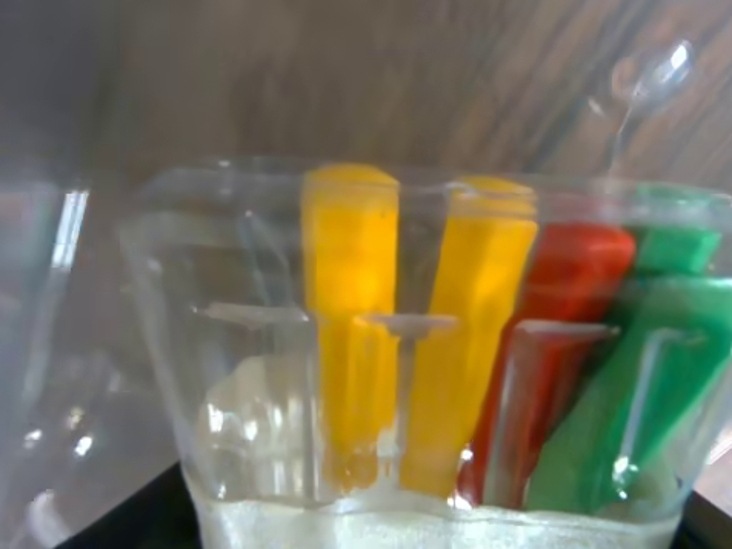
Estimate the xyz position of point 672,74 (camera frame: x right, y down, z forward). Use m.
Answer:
(0.055, -0.036, 0.083)

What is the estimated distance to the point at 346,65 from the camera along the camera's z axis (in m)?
0.09

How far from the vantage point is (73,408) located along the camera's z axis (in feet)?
0.46

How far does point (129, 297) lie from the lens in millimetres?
119

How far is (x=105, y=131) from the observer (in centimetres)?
10.0

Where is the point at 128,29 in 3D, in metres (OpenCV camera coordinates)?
(-0.041, -0.042, 0.090)

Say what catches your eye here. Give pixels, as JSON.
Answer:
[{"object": "clear pack", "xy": [446, 383]}]

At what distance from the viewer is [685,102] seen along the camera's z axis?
3.36 inches

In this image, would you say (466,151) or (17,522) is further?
(17,522)

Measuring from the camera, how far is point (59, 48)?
0.09 metres

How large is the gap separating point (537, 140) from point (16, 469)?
0.552 ft

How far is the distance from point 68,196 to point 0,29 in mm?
30

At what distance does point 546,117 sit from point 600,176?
1.6 centimetres

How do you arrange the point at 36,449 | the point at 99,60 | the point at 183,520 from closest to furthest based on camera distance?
the point at 183,520 < the point at 99,60 < the point at 36,449

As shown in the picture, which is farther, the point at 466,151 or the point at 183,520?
the point at 466,151

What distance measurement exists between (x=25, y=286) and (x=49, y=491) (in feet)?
0.25

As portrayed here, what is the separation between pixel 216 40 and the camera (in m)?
0.09

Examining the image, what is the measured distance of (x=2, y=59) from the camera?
0.10m
